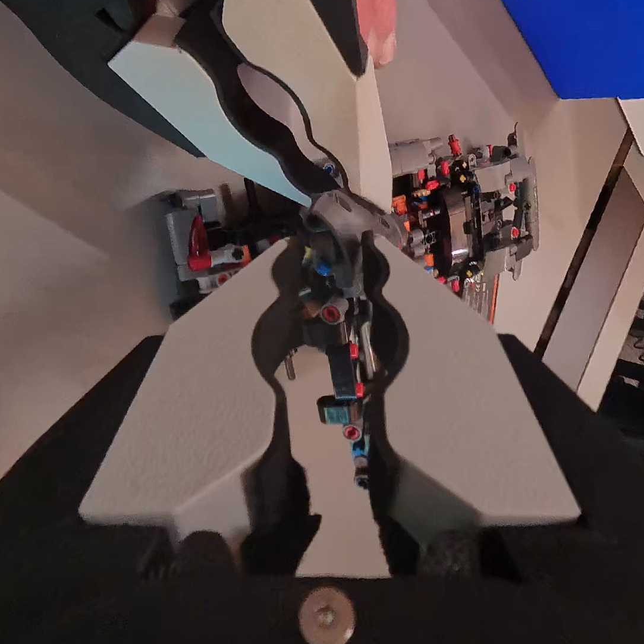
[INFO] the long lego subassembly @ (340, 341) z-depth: 0.168 metres.
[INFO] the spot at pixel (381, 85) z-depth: 0.292 metres.
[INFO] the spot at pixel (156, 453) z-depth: 0.073 metres.
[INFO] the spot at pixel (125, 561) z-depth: 0.061 metres.
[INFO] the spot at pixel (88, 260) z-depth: 0.224 metres.
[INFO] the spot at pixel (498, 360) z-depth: 0.088 metres.
